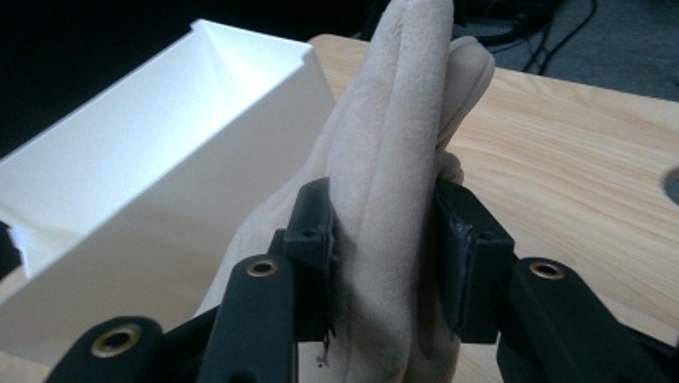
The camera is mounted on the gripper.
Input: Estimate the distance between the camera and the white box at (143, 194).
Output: approx. 24.0 cm
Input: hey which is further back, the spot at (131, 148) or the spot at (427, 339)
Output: the spot at (131, 148)
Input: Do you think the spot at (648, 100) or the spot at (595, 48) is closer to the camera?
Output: the spot at (648, 100)
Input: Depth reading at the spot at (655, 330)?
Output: approx. 22.0 cm
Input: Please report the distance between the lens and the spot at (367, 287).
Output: approx. 8.0 cm
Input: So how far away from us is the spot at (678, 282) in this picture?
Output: approx. 23.2 cm
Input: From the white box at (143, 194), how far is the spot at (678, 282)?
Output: approx. 34.4 cm
